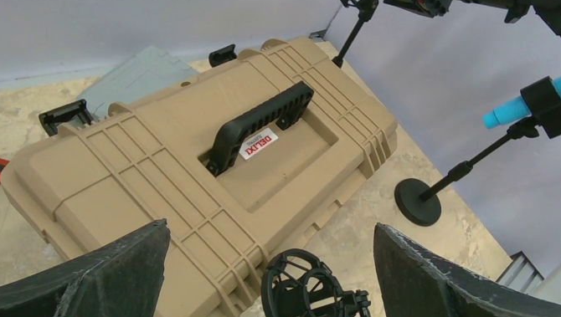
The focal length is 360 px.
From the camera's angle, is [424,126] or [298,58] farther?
[424,126]

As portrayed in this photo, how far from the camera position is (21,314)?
65mm

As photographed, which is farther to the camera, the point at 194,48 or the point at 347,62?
the point at 347,62

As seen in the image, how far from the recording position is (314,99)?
478 millimetres

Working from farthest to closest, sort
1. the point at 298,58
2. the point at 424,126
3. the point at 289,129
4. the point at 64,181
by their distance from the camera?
1. the point at 424,126
2. the point at 298,58
3. the point at 289,129
4. the point at 64,181

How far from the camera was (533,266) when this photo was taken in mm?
762

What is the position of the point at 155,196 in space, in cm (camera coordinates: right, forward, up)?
(-11.2, 32.4, -3.4)

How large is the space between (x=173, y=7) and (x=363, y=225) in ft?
1.749

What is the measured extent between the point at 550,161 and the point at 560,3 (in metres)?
0.417

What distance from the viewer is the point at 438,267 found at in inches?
3.70

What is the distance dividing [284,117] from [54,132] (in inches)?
10.22

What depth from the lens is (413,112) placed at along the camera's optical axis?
2.932 ft

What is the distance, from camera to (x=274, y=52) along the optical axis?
0.502 m

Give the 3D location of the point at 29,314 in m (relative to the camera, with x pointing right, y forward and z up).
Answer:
(-0.047, 0.067, -0.029)

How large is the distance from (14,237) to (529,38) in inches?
35.49

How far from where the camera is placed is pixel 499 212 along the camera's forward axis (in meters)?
0.789

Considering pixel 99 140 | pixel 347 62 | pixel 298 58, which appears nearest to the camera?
pixel 99 140

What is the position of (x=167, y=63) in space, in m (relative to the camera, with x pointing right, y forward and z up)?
(-0.203, 0.662, 0.172)

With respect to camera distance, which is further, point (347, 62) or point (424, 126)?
point (347, 62)

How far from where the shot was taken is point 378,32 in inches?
35.64

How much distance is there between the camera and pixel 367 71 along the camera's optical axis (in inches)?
37.75

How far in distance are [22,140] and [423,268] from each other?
1.999 feet

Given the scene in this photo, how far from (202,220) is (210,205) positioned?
0.69 inches
